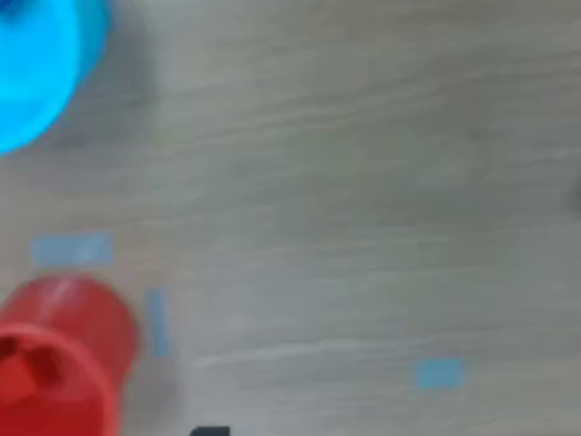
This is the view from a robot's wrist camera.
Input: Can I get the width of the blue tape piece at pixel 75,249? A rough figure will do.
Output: The width of the blue tape piece at pixel 75,249 is 2 centimeters.
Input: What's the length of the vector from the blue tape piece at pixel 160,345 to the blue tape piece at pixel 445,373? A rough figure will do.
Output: The blue tape piece at pixel 160,345 and the blue tape piece at pixel 445,373 are 17 centimeters apart.
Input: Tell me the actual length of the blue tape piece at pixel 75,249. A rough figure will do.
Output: Taking its longest dimension, the blue tape piece at pixel 75,249 measures about 4 centimeters.
